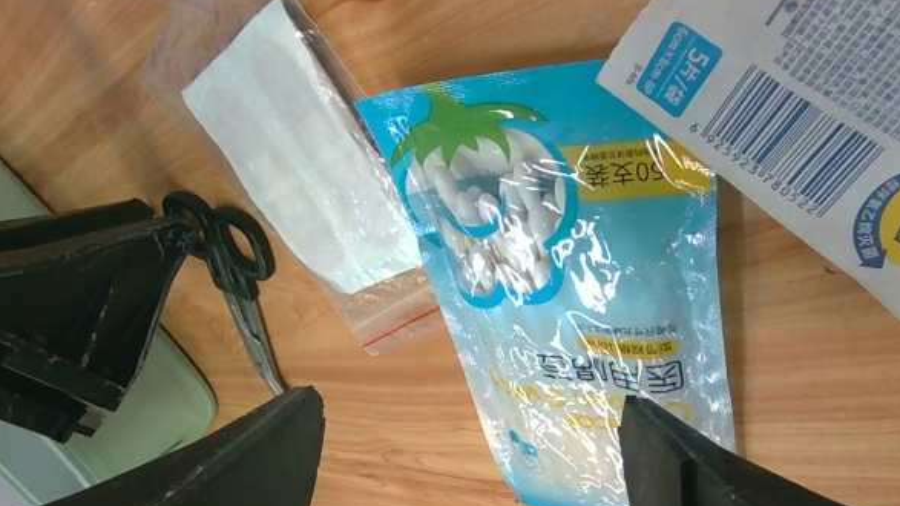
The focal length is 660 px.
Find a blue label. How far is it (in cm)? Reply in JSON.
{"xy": [684, 60], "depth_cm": 12.0}
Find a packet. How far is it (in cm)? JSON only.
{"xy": [561, 203], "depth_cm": 16.1}
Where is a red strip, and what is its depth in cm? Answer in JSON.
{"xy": [413, 321], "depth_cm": 23.8}
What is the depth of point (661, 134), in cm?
14.0
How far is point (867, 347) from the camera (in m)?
0.153
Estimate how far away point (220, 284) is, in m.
0.298
